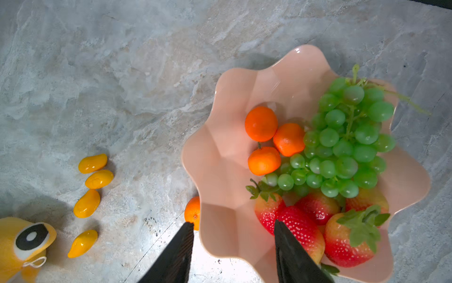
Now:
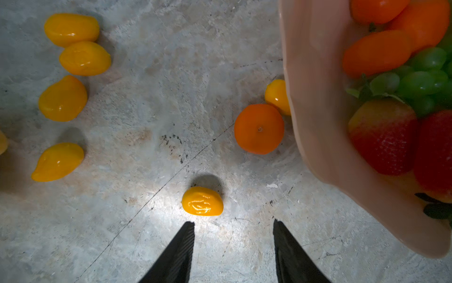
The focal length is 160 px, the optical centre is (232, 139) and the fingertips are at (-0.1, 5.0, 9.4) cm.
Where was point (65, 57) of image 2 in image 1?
[88, 182]
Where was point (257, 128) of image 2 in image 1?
[193, 216]
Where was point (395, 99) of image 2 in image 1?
[271, 194]
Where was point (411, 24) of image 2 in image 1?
[279, 141]
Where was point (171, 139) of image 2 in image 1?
[150, 220]
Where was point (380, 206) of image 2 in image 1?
[267, 268]
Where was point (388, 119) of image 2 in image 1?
[268, 207]
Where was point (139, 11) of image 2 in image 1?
[129, 144]
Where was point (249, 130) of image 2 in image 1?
[190, 217]
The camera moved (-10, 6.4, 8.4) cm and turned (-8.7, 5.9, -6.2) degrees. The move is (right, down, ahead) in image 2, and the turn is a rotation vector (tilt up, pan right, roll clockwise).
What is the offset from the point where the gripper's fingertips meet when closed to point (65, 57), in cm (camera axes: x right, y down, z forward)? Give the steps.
In image 1: (88, 182)
Lens distortion: small, but non-square pixels can throw off triangulation
Depth ~ 12.9 cm
Right of the camera ~ -13.6 cm
Down from the camera ~ -6.2 cm
From the fingertips = (right, down, depth) - fingertips = (-13.6, -6.2, 12.9) - (-0.1, 5.0, 9.4) = (-13.5, -11.2, 3.5) cm
Between the fingers? no
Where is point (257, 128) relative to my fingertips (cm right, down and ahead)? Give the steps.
In image 1: (193, 216)
Lens distortion: small
Corrected for the turn = (193, 216) rotated by (8.7, -5.9, 6.2) degrees = (171, 185)
Disparity in x = 171 - 257 = -86 px
Pixels from centre = 171 - 232 = -61 px
Depth = (focal length * move right - pixels from centre * move ahead) / disparity = (160 * (-10) - (-61) * 8.4) / (-86) = (-1600 - (-512.4)) / (-86) = -1087.6 / (-86) = 12.6 cm
Right of the camera = (x - centre x) * depth / focal length = (257 - 232) * 12.6 / 160 = 2.0 cm
Down from the camera = (y - centre y) * depth / focal length = (128 - 139) * 12.6 / 160 = -0.9 cm
From the fingertips = (right, down, depth) - fingertips = (2.0, -0.9, 12.6) - (-0.1, 5.0, 9.4) = (2.1, -5.9, 3.2) cm
Between the fingers? no
